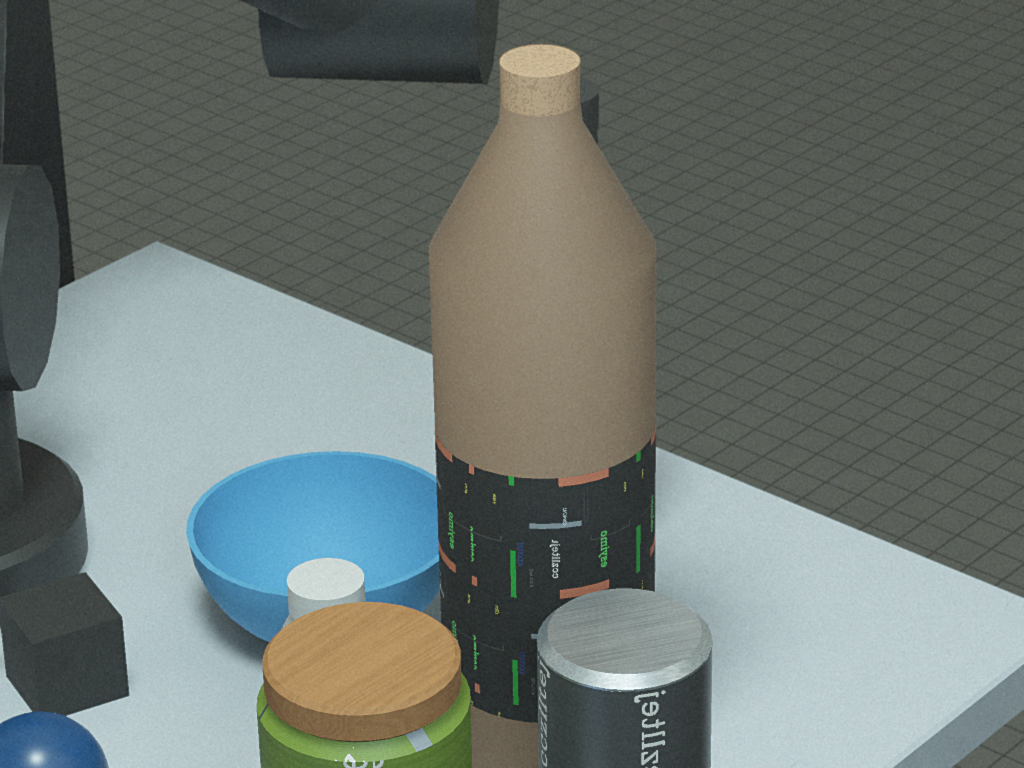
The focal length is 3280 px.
Query: Find the distance between the cube at [64, 646] and the camera. A rough figure will do.
Result: about 5 ft
Query: For this image, determine the depth of the bowl at [316, 523]. A rough figure will do.
Result: about 5 ft
Query: The point at [335, 552] and the bottle at [538, 393]: distance? A rough figure will do.
Result: about 1 ft
Query: quick q: the bottle at [538, 393] under 8.6 ft from the cam? (Y/N)
Result: Y
Query: Estimate the camera's range to the jar at [364, 692]. A rough figure will do.
Result: about 4 ft
